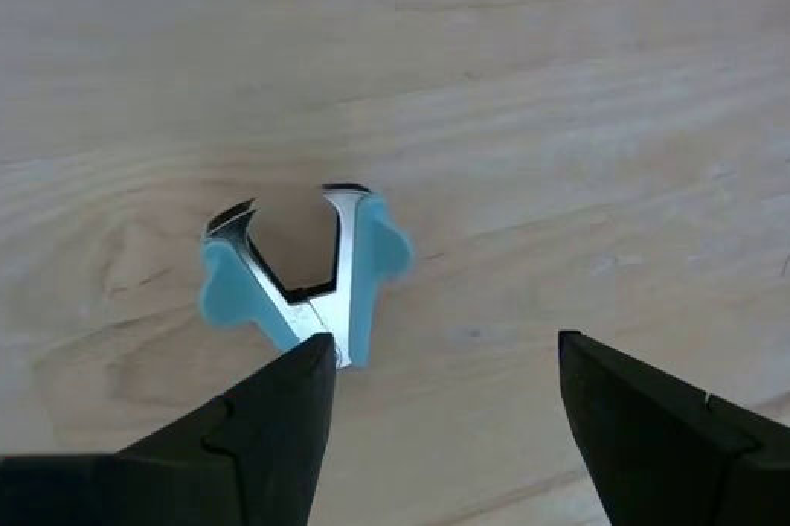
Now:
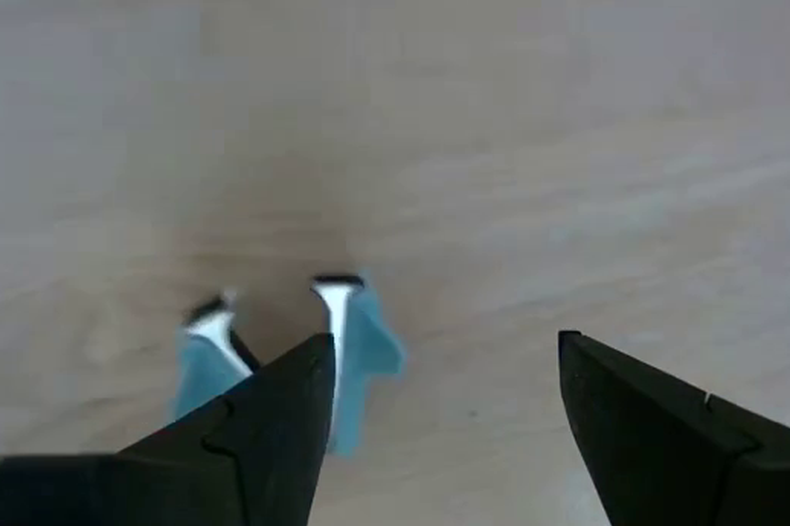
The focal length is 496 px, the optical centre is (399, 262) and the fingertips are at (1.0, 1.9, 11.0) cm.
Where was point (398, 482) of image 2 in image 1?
[409, 399]
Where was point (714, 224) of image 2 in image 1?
[693, 151]
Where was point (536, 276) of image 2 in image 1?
[528, 198]
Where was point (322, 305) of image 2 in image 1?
[332, 210]
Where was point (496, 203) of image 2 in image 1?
[488, 128]
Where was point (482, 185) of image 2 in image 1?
[474, 111]
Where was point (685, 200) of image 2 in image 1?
[665, 127]
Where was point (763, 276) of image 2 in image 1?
[740, 201]
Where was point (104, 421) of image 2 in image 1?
[131, 339]
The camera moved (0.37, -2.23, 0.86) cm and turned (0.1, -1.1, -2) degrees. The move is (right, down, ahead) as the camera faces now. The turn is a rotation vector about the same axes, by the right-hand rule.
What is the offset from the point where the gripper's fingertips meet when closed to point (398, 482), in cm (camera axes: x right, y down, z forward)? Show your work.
Match in image 1: (409, 399)
Lens distortion: small
Corrected for the turn = (409, 399) rotated by (-0.1, 1.1, 2) degrees = (414, 400)
Parallax in y = 400 − 482 = -82 px
Pixels from centre = 400 − 262 = 138 px
Depth = (focal length × move down − pixels from centre × move ahead) ÷ parallax = (496 × (-2.23) − 138 × 0.86) ÷ (-82) = (-1106.08 − 118.68) ÷ (-82) = -1224.76 ÷ (-82) = 14.9 cm
Right of the camera = (x − centre x) × depth ÷ focal length = (398 − 399) × 14.9 ÷ 496 = 0.0 cm
Down from the camera = (y − centre y) × depth ÷ focal length = (482 − 262) × 14.9 ÷ 496 = 6.6 cm
Offset = (right, down, depth) − fingertips = (0.0, 6.6, 14.9) − (1.0, 1.9, 11.0) = (-1.0, 4.7, 3.9) cm
Between the fingers? no
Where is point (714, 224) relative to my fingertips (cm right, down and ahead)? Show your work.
Match in image 1: (693, 151)
Lens distortion: small
Corrected for the turn = (693, 151) rotated by (-0.1, 1.1, 2) degrees = (710, 161)
Parallax in y = 161 − 224 = -63 px
Pixels from centre = 161 − 262 = -101 px
Depth = (focal length × move down − pixels from centre × move ahead) ÷ parallax = (496 × (-2.23) − (-101) × 0.86) ÷ (-63) = (-1106.08 − (-86.86)) ÷ (-63) = -1019.22 ÷ (-63) = 16.2 cm
Right of the camera = (x − centre x) × depth ÷ focal length = (714 − 399) × 16.2 ÷ 496 = 10.3 cm
Down from the camera = (y − centre y) × depth ÷ focal length = (224 − 262) × 16.2 ÷ 496 = -1.2 cm
Offset = (right, down, depth) − fingertips = (10.3, -1.2, 16.2) − (1.0, 1.9, 11.0) = (9.3, -3.1, 5.2) cm
Between the fingers? no
